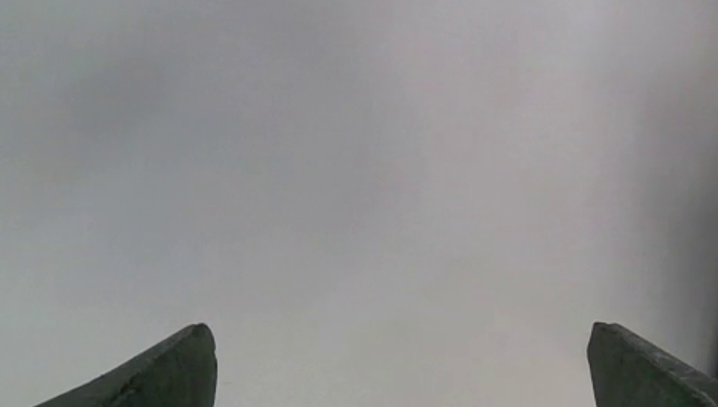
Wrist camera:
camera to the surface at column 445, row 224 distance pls That's 271 mm.
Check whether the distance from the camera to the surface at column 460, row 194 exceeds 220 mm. yes
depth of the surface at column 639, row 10 I'd say 345 mm.
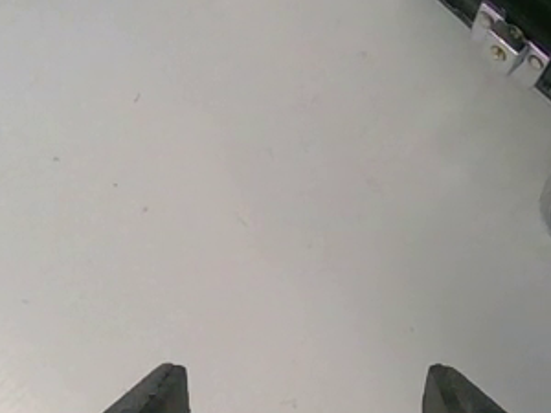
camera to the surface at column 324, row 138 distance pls That's 284 mm.
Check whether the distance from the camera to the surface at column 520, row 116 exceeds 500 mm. no
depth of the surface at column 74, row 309 I'd say 279 mm.
